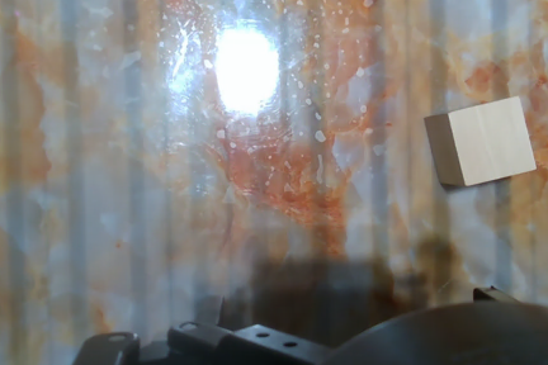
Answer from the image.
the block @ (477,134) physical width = 0.06 m
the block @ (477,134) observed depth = 0.38 m
